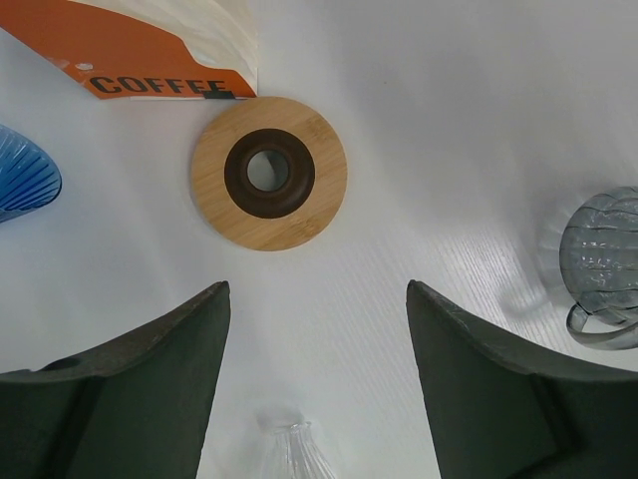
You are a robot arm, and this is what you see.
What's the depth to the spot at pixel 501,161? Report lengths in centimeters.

Roughly 31.2cm from the viewpoint.

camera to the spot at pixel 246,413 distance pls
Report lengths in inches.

The depth is 11.9in.

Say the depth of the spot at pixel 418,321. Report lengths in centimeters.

Roughly 13.5cm from the viewpoint.

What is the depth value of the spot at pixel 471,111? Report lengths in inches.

12.3in.

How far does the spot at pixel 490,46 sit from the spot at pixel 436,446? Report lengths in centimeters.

Somewhere around 31.3cm.

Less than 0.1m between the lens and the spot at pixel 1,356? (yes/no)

no

